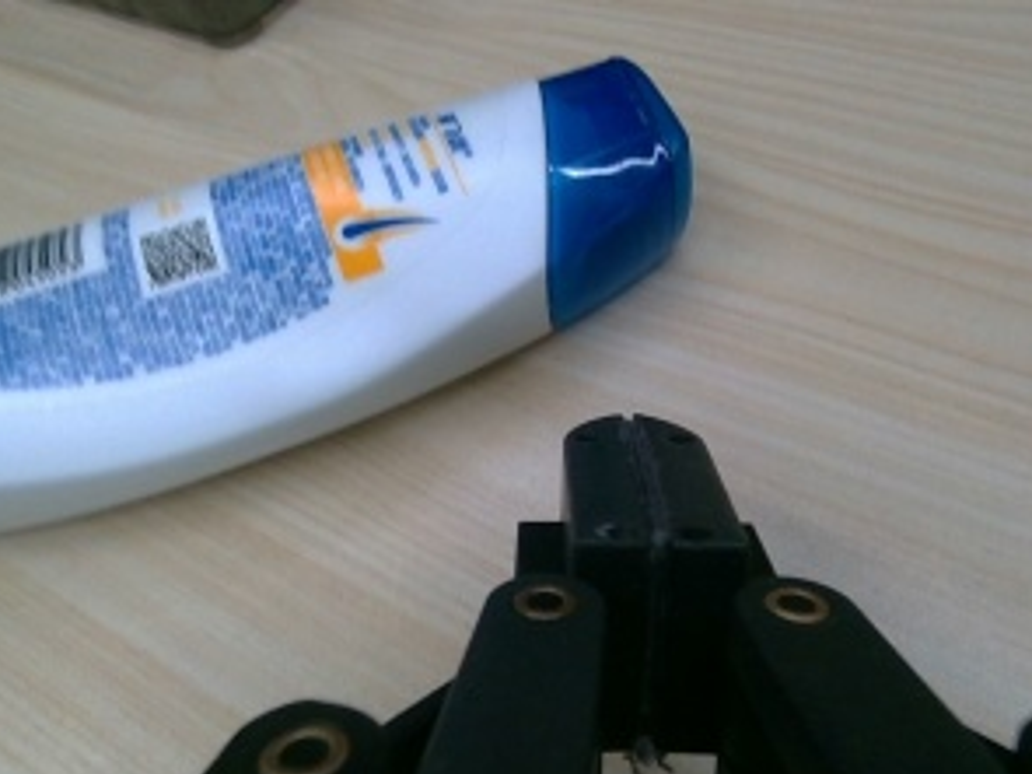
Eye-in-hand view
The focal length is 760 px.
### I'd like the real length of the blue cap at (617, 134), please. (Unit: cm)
It's 4.7cm long.

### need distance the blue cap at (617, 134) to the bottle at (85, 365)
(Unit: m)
About 0.105m, straight-line.

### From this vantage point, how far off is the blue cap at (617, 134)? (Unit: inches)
The depth is 5.8in.

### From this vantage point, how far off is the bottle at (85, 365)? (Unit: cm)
The camera is 13.0cm from the bottle at (85, 365).

